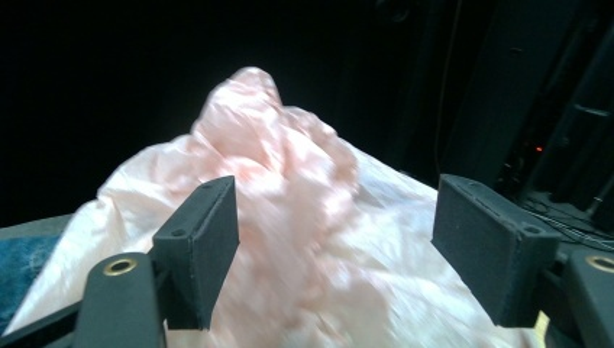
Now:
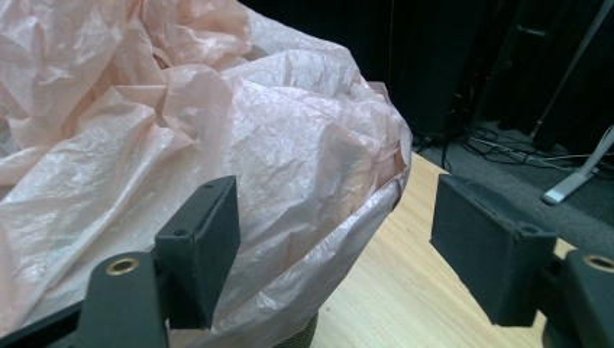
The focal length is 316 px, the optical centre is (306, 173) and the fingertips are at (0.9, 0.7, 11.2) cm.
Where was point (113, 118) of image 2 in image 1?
[291, 332]
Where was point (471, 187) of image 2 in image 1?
out of view
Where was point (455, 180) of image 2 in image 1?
out of view
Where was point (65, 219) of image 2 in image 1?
out of view
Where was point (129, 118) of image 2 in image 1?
[298, 334]
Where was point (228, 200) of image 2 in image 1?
out of view
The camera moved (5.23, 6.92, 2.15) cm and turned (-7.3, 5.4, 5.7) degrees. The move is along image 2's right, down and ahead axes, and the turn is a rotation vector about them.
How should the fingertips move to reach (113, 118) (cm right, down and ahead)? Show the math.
Match in image 1: (291, 332)
Lens distortion: small
Corrected for the turn = (291, 332) rotated by (7.3, -5.4, -5.7) degrees = (276, 287)
Shift in y = 287 − 118 = 169 px
Pixels from centre = 287 − 173 = 114 px
Depth = (focal length × move down − pixels from centre × move ahead) ÷ shift = (316 × 6.92 − 114 × 2.15) ÷ 169 = (2186.72 − 245.1) ÷ 169 = 1941.62 ÷ 169 = 11.5 cm
Right of the camera = (x − centre x) × depth ÷ focal length = (113 − 306) × 11.5 ÷ 316 = -7.0 cm
Down from the camera = (y − centre y) × depth ÷ focal length = (118 − 173) × 11.5 ÷ 316 = -2.0 cm
From the fingertips = (right, down, depth) − fingertips = (-7.0, -2.0, 11.5) − (0.9, 0.7, 11.2) = (-7.9, -2.7, 0.3) cm
Would the fingertips close on that exact spot? no
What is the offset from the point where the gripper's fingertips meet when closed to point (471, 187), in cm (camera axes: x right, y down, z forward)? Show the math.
Match in image 1: out of view, so can't triangulate
Depth by eye ≈ 8.8 cm
Right of the camera = (x − centre x) × depth ÷ focal length = (471 − 306) × 8.8 ÷ 316 = 4.6 cm
Down from the camera = (y − centre y) × depth ÷ focal length = (187 − 173) × 8.8 ÷ 316 = 0.4 cm
From the fingertips = (right, down, depth) − fingertips = (4.6, 0.4, 8.8) − (0.9, 0.7, 11.2) = (3.7, -0.3, -2.4) cm
Would the fingertips close on that exact spot? maybe
